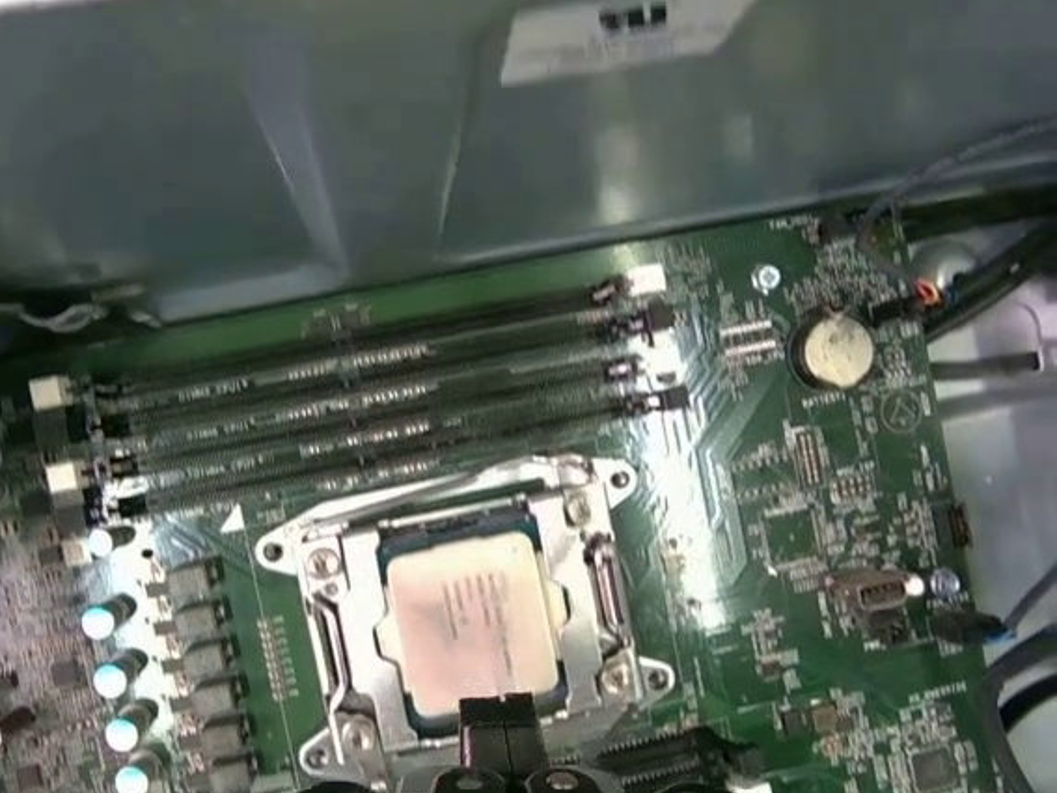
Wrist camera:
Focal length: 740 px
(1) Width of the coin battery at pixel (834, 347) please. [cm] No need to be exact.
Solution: Around 2 centimetres.
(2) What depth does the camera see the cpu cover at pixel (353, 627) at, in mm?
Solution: Around 190 millimetres.
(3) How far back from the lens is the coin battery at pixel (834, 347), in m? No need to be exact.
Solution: Around 0.20 metres.
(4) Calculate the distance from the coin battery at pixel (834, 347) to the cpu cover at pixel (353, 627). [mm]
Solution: Around 149 millimetres.
